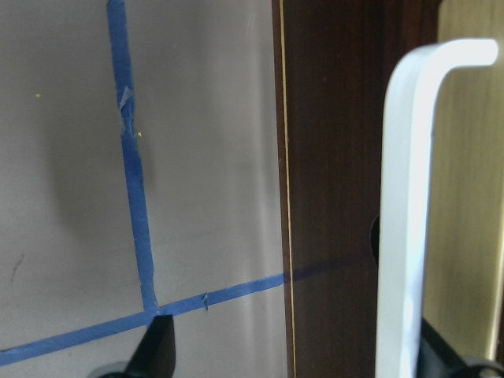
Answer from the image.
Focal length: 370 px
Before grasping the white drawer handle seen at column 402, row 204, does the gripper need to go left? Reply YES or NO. NO
